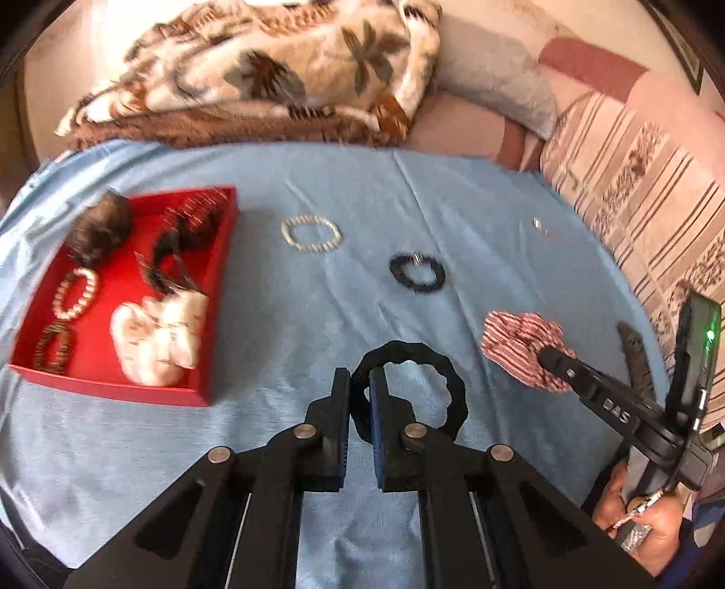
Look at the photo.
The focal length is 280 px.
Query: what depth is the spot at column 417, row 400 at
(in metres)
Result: 0.201 metres
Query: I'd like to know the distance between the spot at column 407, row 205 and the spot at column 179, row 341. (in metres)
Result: 0.318 metres
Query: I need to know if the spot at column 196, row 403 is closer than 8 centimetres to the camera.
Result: no
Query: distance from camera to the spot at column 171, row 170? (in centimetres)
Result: 33.1 centimetres
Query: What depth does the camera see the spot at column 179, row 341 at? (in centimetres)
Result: 14.5 centimetres
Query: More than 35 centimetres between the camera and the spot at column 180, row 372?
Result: no
